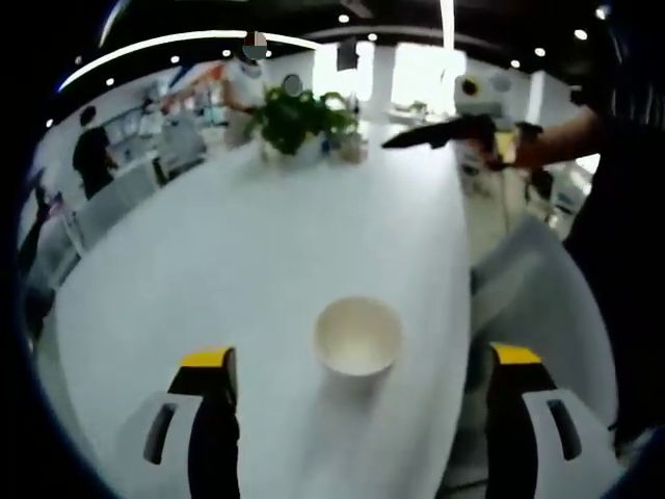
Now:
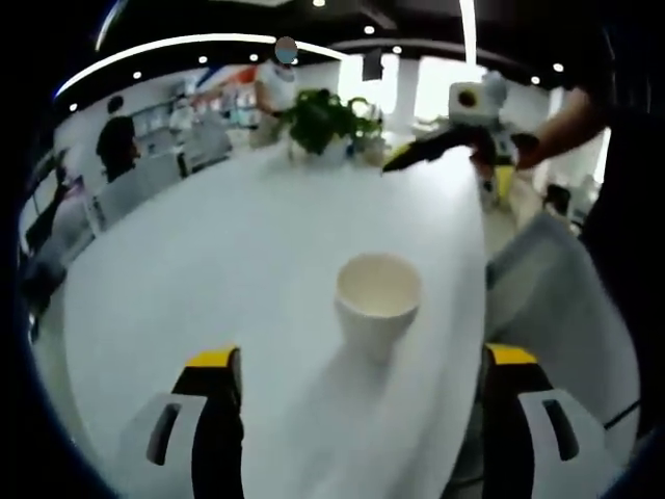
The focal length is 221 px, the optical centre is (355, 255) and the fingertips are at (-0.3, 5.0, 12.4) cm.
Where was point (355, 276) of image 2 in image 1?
[333, 324]
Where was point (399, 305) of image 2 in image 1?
[379, 359]
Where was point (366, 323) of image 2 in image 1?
[346, 376]
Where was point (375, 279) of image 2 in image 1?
[354, 324]
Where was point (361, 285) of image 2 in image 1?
[339, 332]
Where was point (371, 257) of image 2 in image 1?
[349, 300]
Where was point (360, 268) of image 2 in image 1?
[338, 313]
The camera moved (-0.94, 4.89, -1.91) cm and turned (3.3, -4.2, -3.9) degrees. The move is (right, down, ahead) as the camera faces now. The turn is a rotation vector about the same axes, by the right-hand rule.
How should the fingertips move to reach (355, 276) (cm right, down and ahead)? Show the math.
Match in image 1: (333, 324)
Lens distortion: small
Without the rotation = (333, 324) rotated by (-3.3, 4.2, 3.9) degrees = (344, 337)
Parallax in y = 337 - 276 = 61 px
Pixels from centre = 337 - 255 = 82 px
Depth = (focal length * move down - pixels from centre * move ahead) / parallax = (221 * 4.89 - 82 * (-1.91)) / 61 = (1080.69 - (-156.62)) / 61 = 1237.31 / 61 = 20.3 cm
Right of the camera = (x - centre x) * depth / focal length = (355 - 355) * 20.3 / 221 = 0.0 cm
Down from the camera = (y - centre y) * depth / focal length = (276 - 255) * 20.3 / 221 = 1.9 cm
From the fingertips = (right, down, depth) - fingertips = (0.0, 1.9, 20.3) - (-0.3, 5.0, 12.4) = (0.3, -3.1, 7.9) cm
Between the fingers? no
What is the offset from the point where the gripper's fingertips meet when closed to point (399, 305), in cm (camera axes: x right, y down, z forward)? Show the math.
Match in image 1: (379, 359)
Lens distortion: small
Without the rotation = (379, 359) rotated by (-3.3, 4.2, 3.9) degrees = (389, 378)
Parallax in y = 378 - 305 = 73 px
Pixels from centre = 378 - 255 = 123 px
Depth = (focal length * move down - pixels from centre * move ahead) / parallax = (221 * 4.89 - 123 * (-1.91)) / 73 = (1080.69 - (-234.93)) / 73 = 1315.62 / 73 = 18.0 cm
Right of the camera = (x - centre x) * depth / focal length = (399 - 355) * 18.0 / 221 = 3.6 cm
Down from the camera = (y - centre y) * depth / focal length = (305 - 255) * 18.0 / 221 = 4.1 cm
From the fingertips = (right, down, depth) - fingertips = (3.6, 4.1, 18.0) - (-0.3, 5.0, 12.4) = (3.9, -0.9, 5.6) cm
Between the fingers? no
